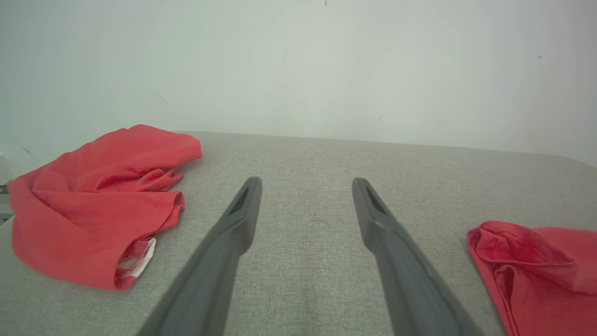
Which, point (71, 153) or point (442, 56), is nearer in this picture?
point (71, 153)

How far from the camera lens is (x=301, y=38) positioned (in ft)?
1.71

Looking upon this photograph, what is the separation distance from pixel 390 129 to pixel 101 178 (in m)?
0.63

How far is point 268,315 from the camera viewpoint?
17.2cm

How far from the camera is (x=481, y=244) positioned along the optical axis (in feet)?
0.70

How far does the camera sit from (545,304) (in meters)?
0.16

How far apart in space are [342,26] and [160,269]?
55.8 cm

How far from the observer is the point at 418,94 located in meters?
0.59

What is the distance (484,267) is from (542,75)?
2.279 ft

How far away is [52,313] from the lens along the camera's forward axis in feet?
0.53

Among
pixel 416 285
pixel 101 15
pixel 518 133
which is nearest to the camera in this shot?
pixel 416 285

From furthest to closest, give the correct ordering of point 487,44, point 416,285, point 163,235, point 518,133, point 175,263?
1. point 518,133
2. point 487,44
3. point 163,235
4. point 175,263
5. point 416,285

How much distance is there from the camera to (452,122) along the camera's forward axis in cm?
63.4

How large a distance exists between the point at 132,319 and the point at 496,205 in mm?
409

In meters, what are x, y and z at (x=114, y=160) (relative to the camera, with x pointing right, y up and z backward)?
(-0.244, 0.003, -0.296)

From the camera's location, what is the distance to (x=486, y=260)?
0.20 metres

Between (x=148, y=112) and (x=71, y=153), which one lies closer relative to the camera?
(x=71, y=153)

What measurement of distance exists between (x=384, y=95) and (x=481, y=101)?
0.906 feet

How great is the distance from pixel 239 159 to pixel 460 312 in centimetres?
32.5

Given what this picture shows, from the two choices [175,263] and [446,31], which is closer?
[175,263]

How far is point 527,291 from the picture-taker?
173mm

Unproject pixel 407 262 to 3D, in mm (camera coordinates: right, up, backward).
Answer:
(33, -30, -68)

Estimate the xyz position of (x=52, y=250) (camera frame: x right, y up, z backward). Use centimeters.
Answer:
(-20.9, -7.5, -18.1)
